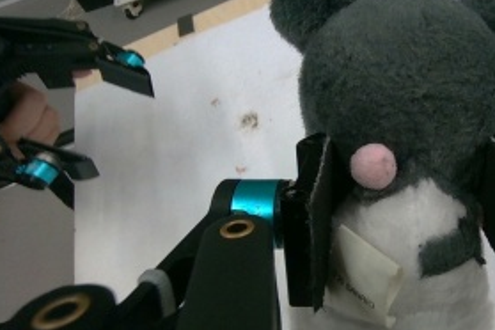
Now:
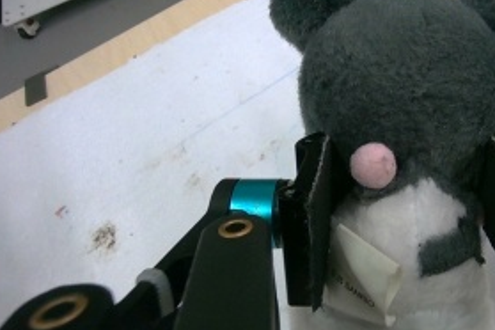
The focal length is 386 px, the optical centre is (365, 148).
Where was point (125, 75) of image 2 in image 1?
[261, 15]
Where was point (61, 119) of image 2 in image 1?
[212, 42]
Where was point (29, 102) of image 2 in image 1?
[182, 33]
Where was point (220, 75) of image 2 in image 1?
hidden
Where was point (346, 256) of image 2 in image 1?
moved
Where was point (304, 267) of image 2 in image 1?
on the gripper
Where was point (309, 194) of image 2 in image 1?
on the gripper
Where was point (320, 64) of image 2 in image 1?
on the gripper
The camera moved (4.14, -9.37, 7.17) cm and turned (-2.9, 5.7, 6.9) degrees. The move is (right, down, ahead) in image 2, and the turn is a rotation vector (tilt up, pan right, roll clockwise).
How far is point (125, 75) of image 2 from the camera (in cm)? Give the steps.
Same point in image 1: (261, 15)
Lens distortion: small
Corrected for the turn = (261, 15) rotated by (2.9, -5.7, -6.9) degrees = (199, 4)
Disparity in x = 199 - 125 = 74 px
Pixels from centre = 199 - 365 = -166 px
Depth = (focal length * move right - pixels from centre * move ahead) / disparity = (386 * 4.14 - (-166) * 7.17) / 74 = (1598.04 - (-1190.22)) / 74 = 2788.26 / 74 = 37.7 cm
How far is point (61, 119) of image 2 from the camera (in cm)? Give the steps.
Same point in image 1: (212, 42)
Lens distortion: small
Corrected for the turn = (212, 42) rotated by (2.9, -5.7, -6.9) degrees = (149, 38)
Disparity in x = 149 - 61 = 88 px
Pixels from centre = 149 - 365 = -216 px
Depth = (focal length * move right - pixels from centre * move ahead) / disparity = (386 * 4.14 - (-216) * 7.17) / 88 = (1598.04 - (-1548.72)) / 88 = 3146.76 / 88 = 35.8 cm
